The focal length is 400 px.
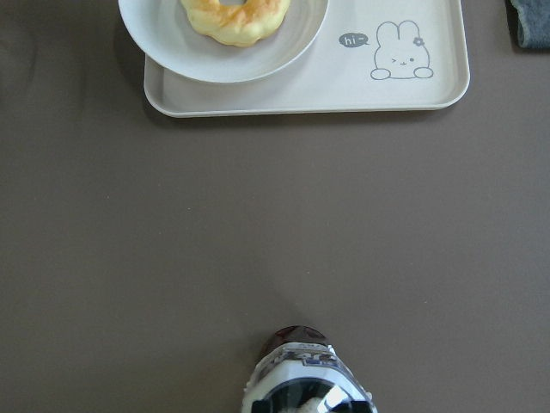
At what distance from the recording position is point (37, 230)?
0.368m

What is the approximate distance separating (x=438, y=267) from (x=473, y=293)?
3.6cm

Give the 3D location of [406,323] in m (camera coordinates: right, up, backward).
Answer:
(0.112, -0.102, -0.341)

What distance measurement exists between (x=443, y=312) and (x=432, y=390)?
0.210 feet

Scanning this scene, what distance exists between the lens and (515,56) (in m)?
0.385

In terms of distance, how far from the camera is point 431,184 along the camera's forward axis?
0.363 m

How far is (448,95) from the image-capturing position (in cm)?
37.6

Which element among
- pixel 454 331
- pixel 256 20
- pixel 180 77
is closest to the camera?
pixel 454 331

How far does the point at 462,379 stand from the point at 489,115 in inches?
9.35

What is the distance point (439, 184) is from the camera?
36.3 cm

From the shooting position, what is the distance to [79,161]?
0.380 m

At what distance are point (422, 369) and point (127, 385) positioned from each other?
0.250 m

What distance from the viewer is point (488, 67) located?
383mm

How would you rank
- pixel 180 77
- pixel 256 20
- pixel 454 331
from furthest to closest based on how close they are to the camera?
pixel 180 77 > pixel 256 20 > pixel 454 331

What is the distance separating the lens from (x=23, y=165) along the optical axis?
381 millimetres

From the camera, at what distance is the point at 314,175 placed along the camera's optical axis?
36.9cm

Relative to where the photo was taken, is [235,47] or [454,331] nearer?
[454,331]

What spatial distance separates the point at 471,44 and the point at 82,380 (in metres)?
0.475

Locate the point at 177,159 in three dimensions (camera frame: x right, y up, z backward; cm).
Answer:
(-9.3, 4.3, -37.7)

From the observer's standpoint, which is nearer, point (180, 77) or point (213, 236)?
point (213, 236)

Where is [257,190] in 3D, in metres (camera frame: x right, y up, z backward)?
(-0.017, 0.014, -0.368)

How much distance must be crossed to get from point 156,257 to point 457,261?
0.268 m

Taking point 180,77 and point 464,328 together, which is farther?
point 180,77
